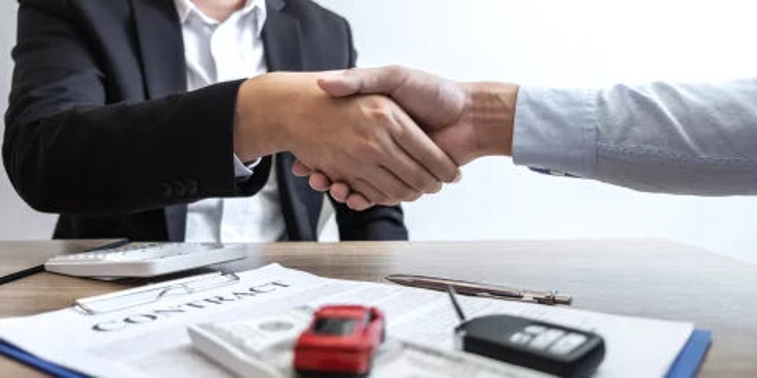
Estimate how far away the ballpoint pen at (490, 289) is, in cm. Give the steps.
Edge pixels: (384, 277), (572, 301)
Physical span parallel to the image plane ≈ 15.1 cm
Span in the image = √((572 − 384)² + (301 − 277)²) = 190 px
Focal length ≈ 620 px
Distance from the camera = focal length × physical span / span in the image = 620 × 15.1 / 190 = 49.3 cm
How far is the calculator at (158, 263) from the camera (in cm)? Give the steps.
Edge pixels: (43, 266), (246, 254)
Physical span parallel to the image plane ≈ 20.0 cm
Span in the image = √((246 − 43)² + (266 − 254)²) = 203 px
Distance from the camera = focal length × physical span / span in the image = 620 × 20.0 / 203 = 61.1 cm
